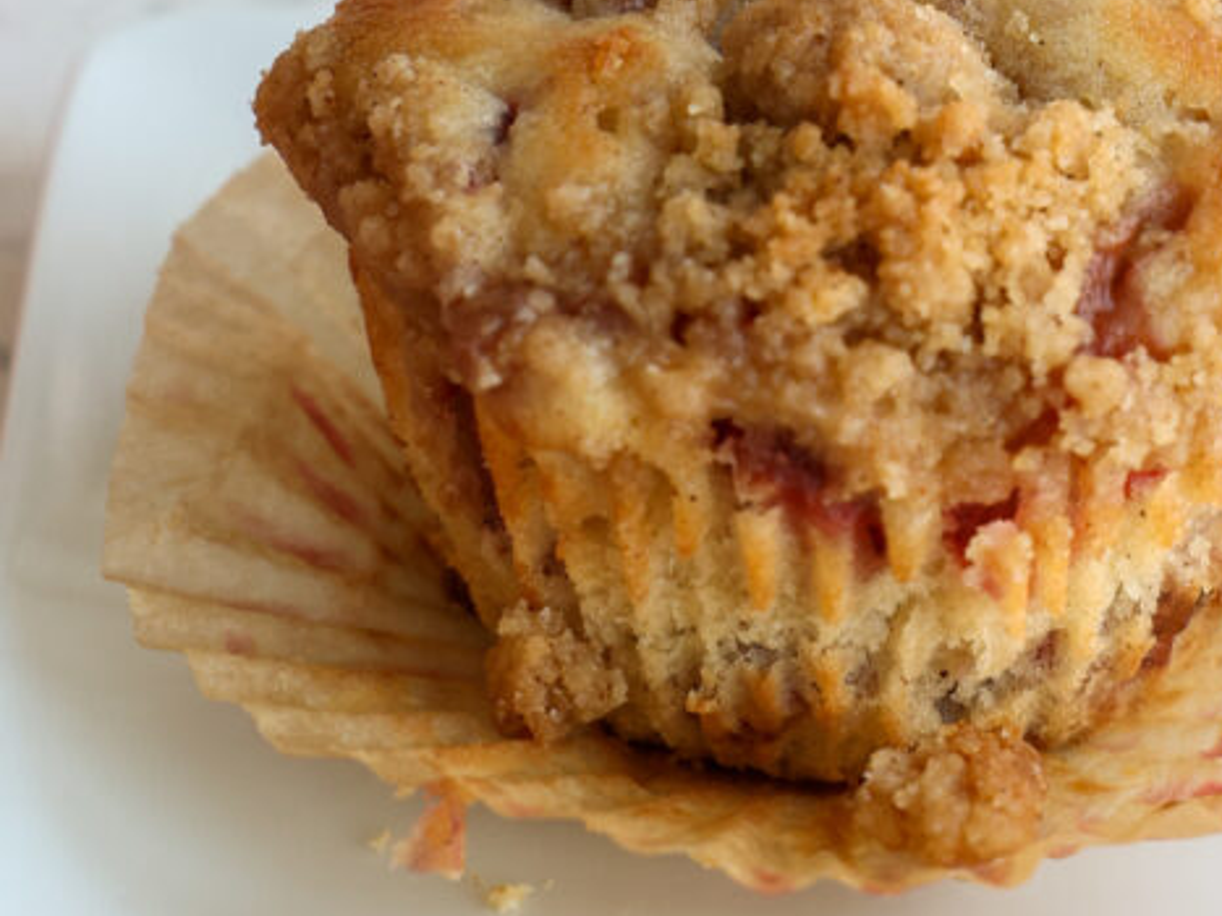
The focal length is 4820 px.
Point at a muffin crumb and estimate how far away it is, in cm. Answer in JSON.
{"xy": [953, 799], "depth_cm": 34.4}
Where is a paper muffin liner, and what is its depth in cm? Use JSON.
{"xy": [1189, 752], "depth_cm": 35.9}
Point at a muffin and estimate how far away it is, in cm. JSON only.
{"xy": [836, 281], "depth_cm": 34.3}
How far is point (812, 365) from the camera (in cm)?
34.1
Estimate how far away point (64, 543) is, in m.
0.37
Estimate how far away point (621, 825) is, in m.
0.34
